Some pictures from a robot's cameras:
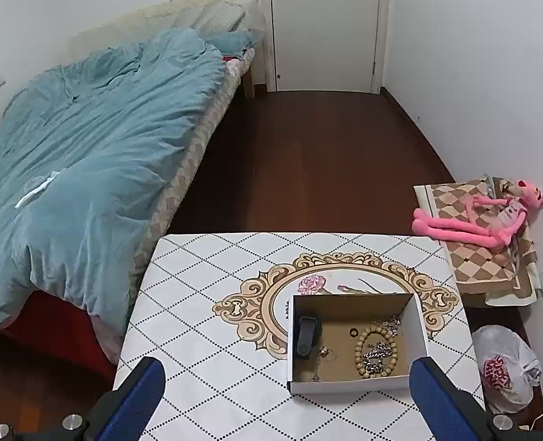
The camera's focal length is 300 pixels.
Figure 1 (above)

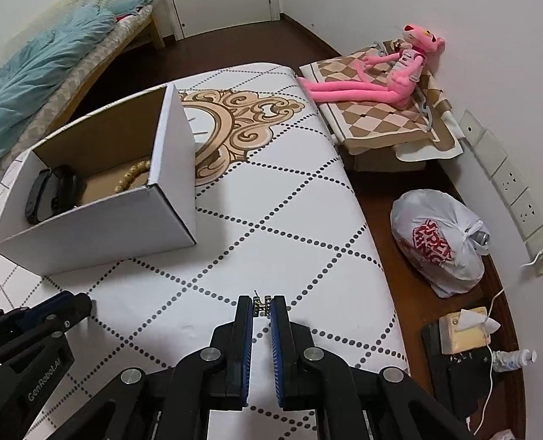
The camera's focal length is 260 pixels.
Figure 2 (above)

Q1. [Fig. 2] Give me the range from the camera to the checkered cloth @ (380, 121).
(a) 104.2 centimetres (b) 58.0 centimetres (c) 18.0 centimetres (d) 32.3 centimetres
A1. b

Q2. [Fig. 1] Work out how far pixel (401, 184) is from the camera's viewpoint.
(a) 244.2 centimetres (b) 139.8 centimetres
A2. b

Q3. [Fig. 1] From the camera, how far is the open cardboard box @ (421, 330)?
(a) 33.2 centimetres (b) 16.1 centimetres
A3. a

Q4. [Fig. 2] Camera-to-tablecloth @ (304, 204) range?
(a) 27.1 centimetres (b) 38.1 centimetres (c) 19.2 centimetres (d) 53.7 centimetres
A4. c

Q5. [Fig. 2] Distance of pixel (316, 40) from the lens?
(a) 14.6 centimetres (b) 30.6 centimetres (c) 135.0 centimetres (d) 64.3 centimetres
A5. c

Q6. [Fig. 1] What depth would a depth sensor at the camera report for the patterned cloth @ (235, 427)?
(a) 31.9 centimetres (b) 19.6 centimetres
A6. a

